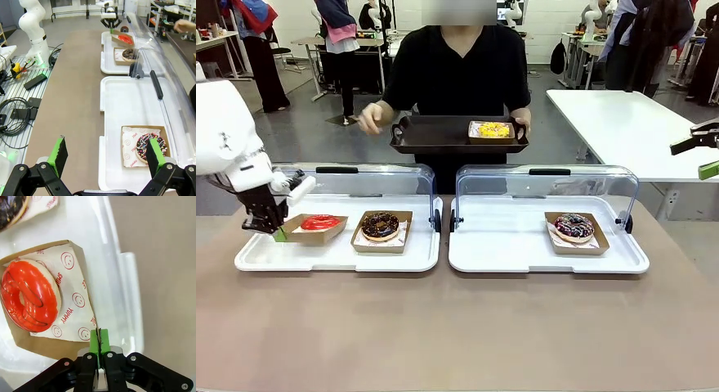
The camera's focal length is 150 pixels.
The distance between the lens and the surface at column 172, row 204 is 186 mm.
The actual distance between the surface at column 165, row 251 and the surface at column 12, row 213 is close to 220 mm.
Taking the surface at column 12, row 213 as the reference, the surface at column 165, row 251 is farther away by 63 mm.
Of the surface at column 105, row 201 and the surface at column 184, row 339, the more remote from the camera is the surface at column 184, row 339.
